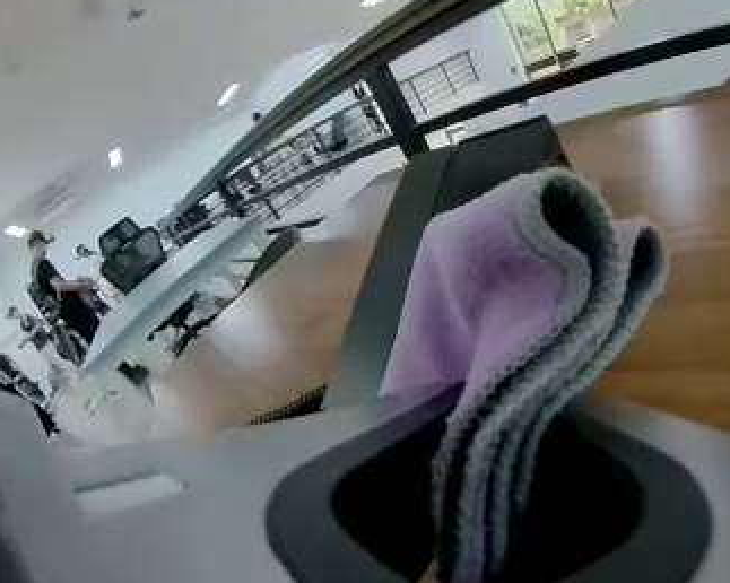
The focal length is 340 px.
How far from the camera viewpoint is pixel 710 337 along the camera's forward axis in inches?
4.48

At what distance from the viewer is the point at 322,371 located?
1.063 feet

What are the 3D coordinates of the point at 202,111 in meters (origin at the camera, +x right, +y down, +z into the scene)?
(-2.680, -2.586, 5.033)

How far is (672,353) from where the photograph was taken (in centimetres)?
12.6

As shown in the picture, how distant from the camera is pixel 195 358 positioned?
1.822 ft

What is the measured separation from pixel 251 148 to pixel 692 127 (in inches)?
55.10

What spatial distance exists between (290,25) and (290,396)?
626.7cm

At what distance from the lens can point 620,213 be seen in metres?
0.219

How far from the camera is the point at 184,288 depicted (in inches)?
55.08

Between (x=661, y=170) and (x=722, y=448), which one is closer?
(x=722, y=448)

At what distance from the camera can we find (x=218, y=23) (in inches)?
170.45

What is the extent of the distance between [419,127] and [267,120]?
61.2 cm

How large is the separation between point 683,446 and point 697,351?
11.1 cm

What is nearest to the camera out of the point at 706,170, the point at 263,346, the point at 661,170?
the point at 706,170

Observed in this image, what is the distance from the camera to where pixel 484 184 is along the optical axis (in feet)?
0.650

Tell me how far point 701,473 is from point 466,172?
0.689ft

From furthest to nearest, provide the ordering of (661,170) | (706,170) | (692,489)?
(661,170) → (706,170) → (692,489)

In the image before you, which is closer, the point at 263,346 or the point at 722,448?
the point at 722,448

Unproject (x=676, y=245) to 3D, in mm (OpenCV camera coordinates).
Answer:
(200, -23, 161)

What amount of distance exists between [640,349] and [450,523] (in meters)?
0.135

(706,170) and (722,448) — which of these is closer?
(722,448)

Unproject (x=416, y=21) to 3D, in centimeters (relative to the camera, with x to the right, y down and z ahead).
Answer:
(6.5, -52.7, 55.4)

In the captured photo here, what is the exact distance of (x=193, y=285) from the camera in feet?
4.654
